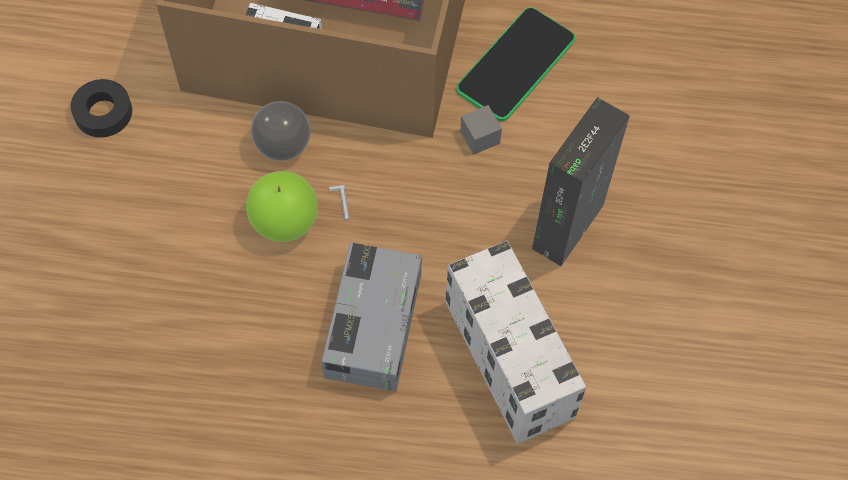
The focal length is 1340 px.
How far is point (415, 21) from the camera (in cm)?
160.6
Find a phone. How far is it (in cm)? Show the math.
Position in the image: (516, 63)
Edge pixels: (493, 44), (538, 83)
Size in the image = √((538 − 493)² + (83 − 44)²) = 60 px
Real size ≈ 7.4 cm
Distance from the camera = focal length × real size / size in the image = 1340 × 7.4 / 60 = 165.3 cm
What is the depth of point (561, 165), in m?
1.30
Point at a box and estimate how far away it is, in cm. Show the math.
Position in the image: (513, 342)
Edge pixels: (471, 256), (556, 425)
Size in the image = √((556 − 471)² + (425 − 256)²) = 189 px
Real size ≈ 19.2 cm
Distance from the camera = focal length × real size / size in the image = 1340 × 19.2 / 189 = 136.1 cm
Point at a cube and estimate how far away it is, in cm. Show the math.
Position in the image: (480, 129)
Edge pixels: (472, 112), (489, 147)
Size in the image = √((489 − 472)² + (147 − 112)²) = 39 px
Real size ≈ 4.4 cm
Distance from the camera = focal length × real size / size in the image = 1340 × 4.4 / 39 = 151.2 cm
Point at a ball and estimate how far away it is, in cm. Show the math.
Position in the image: (280, 131)
Edge pixels: (251, 131), (310, 131)
Size in the image = 310 − 251 = 59 px
Real size ≈ 6.5 cm
Distance from the camera = focal length × real size / size in the image = 1340 × 6.5 / 59 = 147.6 cm
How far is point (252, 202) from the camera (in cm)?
143.3
